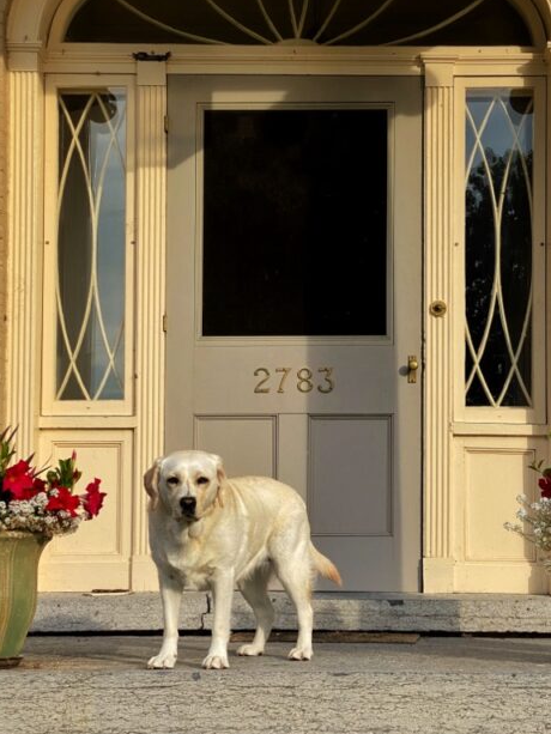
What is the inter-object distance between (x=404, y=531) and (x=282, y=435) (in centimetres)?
77

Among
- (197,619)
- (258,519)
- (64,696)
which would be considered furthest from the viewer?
(197,619)

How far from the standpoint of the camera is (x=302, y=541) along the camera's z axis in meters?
6.73

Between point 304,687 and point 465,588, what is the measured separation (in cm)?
310

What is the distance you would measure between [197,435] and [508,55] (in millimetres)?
2475

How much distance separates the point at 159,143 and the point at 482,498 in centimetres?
240

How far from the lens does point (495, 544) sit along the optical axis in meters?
8.59

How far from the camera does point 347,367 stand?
8.66m

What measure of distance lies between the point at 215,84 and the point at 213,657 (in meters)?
3.49

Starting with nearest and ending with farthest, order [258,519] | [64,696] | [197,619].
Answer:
[64,696]
[258,519]
[197,619]

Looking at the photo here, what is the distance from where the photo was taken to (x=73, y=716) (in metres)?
5.34

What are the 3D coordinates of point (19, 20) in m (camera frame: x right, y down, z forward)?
(-1.26, -1.70, 8.53)

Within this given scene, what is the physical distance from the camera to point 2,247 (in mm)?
8444

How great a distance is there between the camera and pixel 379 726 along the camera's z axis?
17.3 feet

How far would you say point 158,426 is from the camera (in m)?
8.62

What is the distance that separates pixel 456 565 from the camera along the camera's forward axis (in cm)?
857

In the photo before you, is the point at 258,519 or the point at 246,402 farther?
the point at 246,402

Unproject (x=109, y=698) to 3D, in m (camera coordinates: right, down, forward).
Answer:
(-0.52, 1.04, 5.49)

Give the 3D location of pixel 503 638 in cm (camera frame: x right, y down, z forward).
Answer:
(105, 125, 796)

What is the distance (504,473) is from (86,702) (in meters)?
3.63

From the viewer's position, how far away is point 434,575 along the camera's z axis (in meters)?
8.52

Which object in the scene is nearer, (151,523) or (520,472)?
(151,523)

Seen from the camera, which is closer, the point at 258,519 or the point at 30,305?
the point at 258,519
